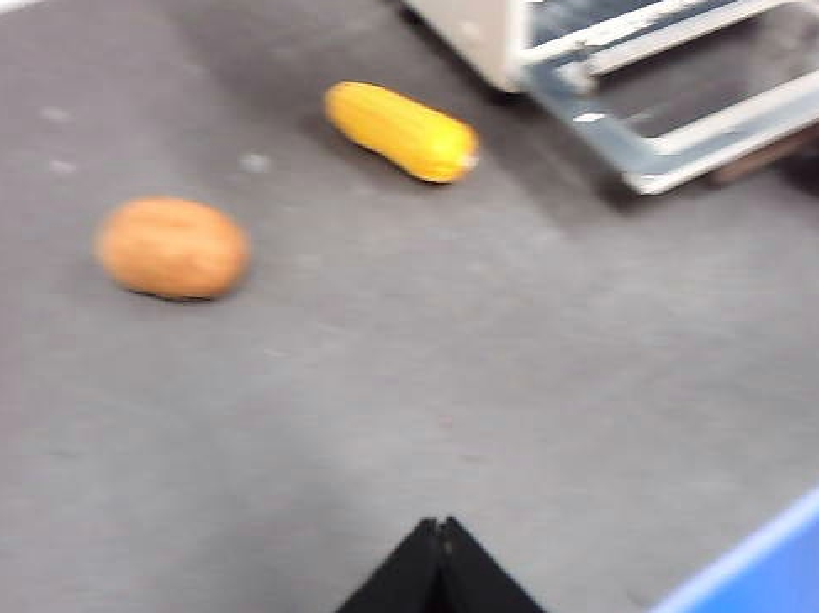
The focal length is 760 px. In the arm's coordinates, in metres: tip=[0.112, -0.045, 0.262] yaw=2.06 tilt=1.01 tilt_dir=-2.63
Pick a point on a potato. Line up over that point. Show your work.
Potato: at (175, 247)
Spot straight below the gripper: below the picture
Error right in the picture ≈ -0.167 m
Error up in the picture ≈ 0.297 m
Picture right, in the arm's axes = (cos(yaw), sin(yaw)) = (cos(2.06), sin(2.06)) = (-0.470, 0.883)
Picture up, in the arm's axes = (-sin(yaw), cos(yaw)) = (-0.883, -0.470)
Move = error right × picture right + error up × picture up = -0.167 × (-0.470, 0.883) + 0.297 × (-0.883, -0.470) = (-0.184, -0.287) m
New position = tip + move = (0.112, -0.045) + (-0.184, -0.287) = (-0.072, -0.332) m
Length of the move = √((-0.184)² + (-0.287)²) = 0.341 m
Already lined up (within 0.02 m)? 0.341 ≥ 0.02, so no
